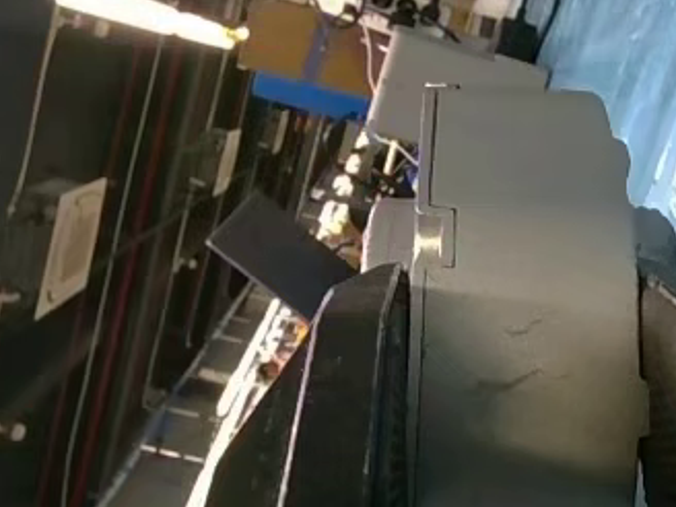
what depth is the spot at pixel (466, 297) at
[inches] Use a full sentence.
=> From the lens, the spot at pixel (466, 297) is about 3 inches away.
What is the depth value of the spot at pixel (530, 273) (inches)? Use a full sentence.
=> Relative to the camera, the spot at pixel (530, 273) sits at a depth of 3 inches.
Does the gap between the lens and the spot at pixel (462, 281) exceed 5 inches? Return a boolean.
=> false
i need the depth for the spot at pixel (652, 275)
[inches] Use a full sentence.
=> Looking through the camera, the spot at pixel (652, 275) is about 3 inches away.
